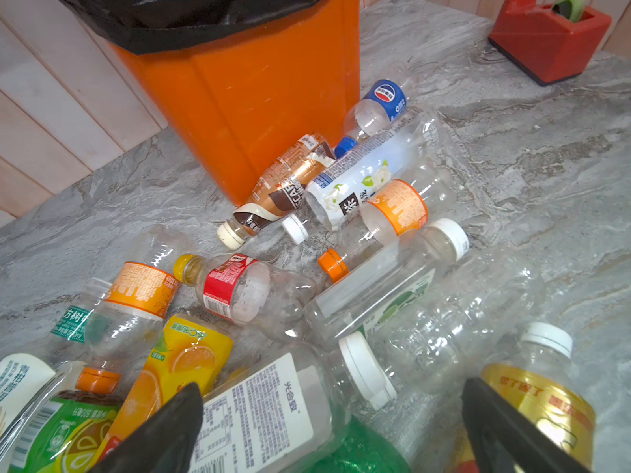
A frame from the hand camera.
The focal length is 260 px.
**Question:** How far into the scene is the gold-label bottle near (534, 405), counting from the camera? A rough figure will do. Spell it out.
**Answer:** fifteen centimetres

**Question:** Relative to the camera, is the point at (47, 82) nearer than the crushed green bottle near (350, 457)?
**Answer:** no

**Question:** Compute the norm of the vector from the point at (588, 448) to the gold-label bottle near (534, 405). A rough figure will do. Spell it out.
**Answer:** three centimetres

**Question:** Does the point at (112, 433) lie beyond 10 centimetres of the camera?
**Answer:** yes

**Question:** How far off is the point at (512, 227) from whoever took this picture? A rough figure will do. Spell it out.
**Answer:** twenty-seven centimetres

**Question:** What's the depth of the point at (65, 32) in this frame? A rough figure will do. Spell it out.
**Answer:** forty-two centimetres

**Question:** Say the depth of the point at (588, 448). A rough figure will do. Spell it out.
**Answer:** fourteen centimetres

